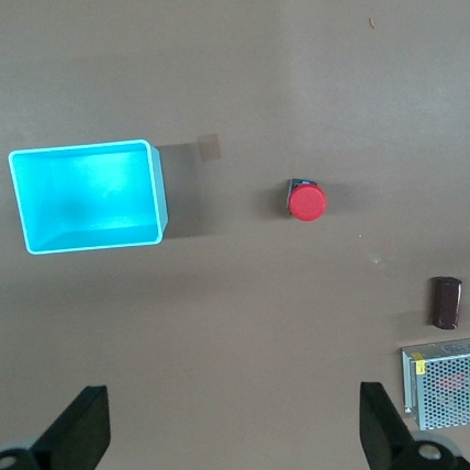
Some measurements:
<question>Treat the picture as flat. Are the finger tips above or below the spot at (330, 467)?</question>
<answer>The finger tips appear above the spot at (330, 467) in the picture.</answer>
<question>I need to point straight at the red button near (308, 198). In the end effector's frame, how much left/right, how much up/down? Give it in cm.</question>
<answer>Move the gripper 5.5 cm to the right and 7.4 cm up.</answer>
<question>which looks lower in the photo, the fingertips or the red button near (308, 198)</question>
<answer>The fingertips are lower in the photo.</answer>
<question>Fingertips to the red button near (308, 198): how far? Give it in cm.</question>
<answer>It measures 29.4 cm.</answer>
